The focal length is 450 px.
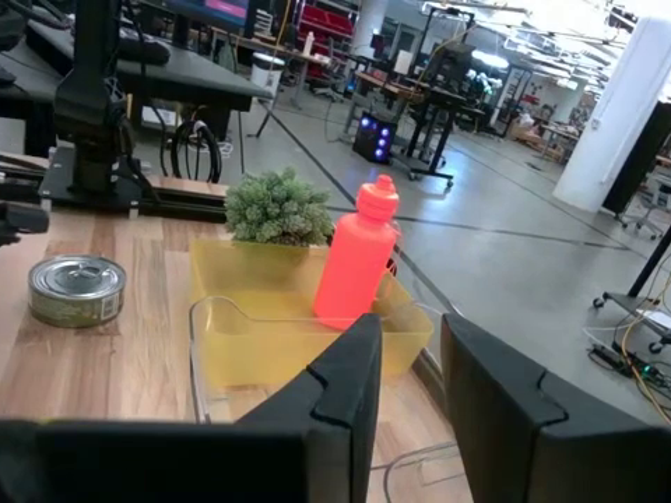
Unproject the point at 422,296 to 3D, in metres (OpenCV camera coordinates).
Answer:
(0.510, 0.263, 2.612)

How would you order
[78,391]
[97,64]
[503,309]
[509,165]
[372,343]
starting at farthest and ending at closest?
[509,165] → [503,309] → [97,64] → [78,391] → [372,343]

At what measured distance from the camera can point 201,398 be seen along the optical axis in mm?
424

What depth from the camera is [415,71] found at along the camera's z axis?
515.2 centimetres

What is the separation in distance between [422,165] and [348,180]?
4.299 ft

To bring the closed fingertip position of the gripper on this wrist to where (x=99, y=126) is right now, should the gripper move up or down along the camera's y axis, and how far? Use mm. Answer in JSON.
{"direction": "up", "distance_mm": 183}

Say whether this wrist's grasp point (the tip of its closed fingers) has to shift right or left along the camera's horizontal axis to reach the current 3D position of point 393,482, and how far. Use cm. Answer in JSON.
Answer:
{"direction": "right", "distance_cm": 3.3}

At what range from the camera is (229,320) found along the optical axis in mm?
534

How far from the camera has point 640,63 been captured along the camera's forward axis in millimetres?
4897

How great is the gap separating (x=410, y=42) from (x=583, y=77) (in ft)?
7.511

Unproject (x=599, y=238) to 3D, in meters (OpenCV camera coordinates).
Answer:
(2.987, -0.151, 4.936)

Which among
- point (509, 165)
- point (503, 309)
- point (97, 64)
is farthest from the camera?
point (509, 165)

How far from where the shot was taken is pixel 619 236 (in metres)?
5.153

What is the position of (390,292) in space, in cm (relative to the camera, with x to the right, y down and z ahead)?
(7.2, 5.3, 58.4)

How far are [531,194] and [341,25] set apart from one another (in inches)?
129.74

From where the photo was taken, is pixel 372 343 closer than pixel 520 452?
No

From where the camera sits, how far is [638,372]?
2504 millimetres

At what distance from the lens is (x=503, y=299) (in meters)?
2.918

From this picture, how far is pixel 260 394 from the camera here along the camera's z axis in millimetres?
448

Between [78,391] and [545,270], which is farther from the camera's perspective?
[545,270]

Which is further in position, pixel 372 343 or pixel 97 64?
pixel 97 64

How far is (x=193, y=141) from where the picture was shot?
1.630 meters

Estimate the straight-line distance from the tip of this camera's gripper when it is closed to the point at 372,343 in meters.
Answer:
0.025

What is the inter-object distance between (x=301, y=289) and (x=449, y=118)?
4683mm

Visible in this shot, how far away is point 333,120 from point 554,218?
10.114 feet

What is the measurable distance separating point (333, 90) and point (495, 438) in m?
6.544

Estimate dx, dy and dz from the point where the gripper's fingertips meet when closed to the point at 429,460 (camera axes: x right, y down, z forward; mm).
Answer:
(72, 181, 321)
